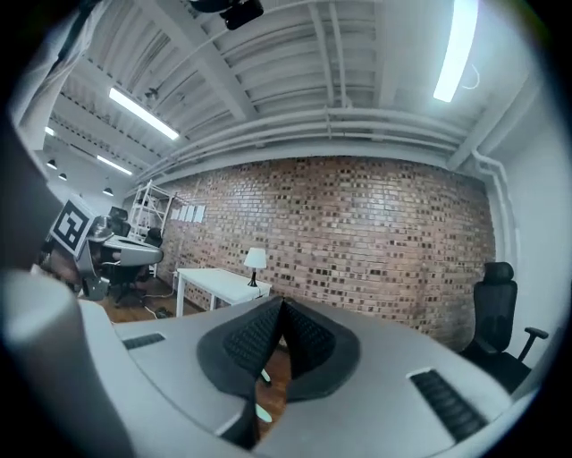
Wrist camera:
Query: Which object lies further away from the lens, the spot at <408, 245> or the spot at <358, 165>? Reply in plain English.
Result: The farther one is the spot at <358, 165>.
Query: Does the spot at <204, 250> lie farther from the camera than the spot at <374, 147>?
Result: Yes.
Query: What distance is there between the spot at <358, 165> and the spot at <366, 266>? Reply in plain English.
Result: Just about 1.07 m.
